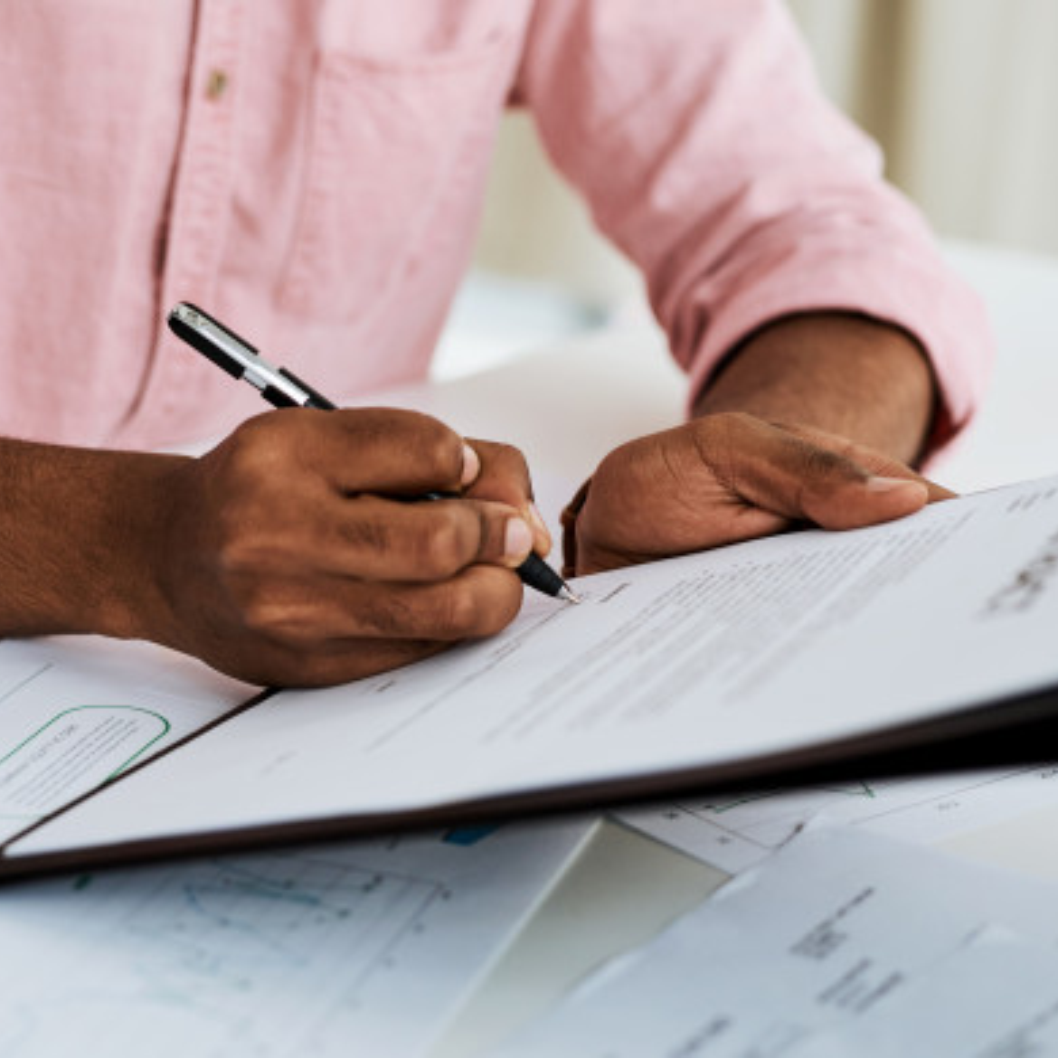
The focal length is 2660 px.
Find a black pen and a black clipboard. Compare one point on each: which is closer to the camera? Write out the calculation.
Black pen: pixel (302, 394), depth ≈ 76.2 cm
Black clipboard: pixel (883, 752), depth ≈ 53.7 cm
Comparison: 53.7 < 76.2
Closer: black clipboard
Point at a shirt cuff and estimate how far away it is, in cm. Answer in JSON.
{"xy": [877, 299], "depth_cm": 98.9}
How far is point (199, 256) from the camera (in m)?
1.02
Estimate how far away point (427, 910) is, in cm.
62.1
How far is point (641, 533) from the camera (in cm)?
77.1
